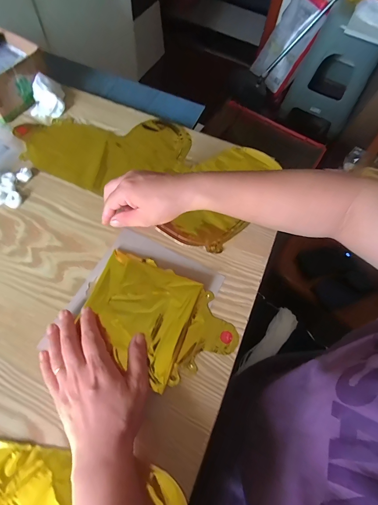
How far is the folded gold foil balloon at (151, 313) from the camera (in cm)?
35.1
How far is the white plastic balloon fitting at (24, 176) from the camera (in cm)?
43.6
